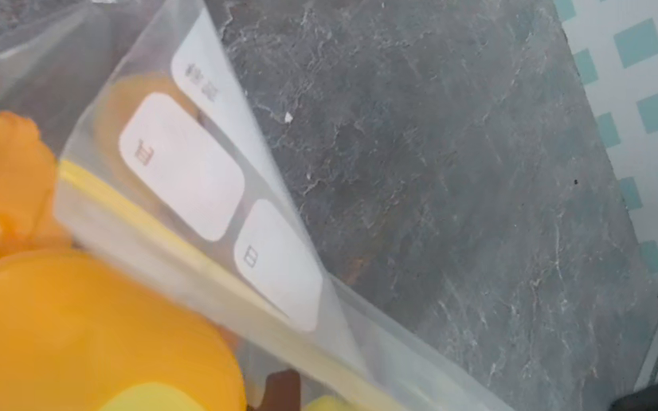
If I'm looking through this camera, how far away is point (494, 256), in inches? approx. 12 inches
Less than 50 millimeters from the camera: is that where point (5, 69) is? no
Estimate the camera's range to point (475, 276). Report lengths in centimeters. approx. 27 centimeters
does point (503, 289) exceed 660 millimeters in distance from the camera no
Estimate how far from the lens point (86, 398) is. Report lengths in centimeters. approx. 7 centimeters
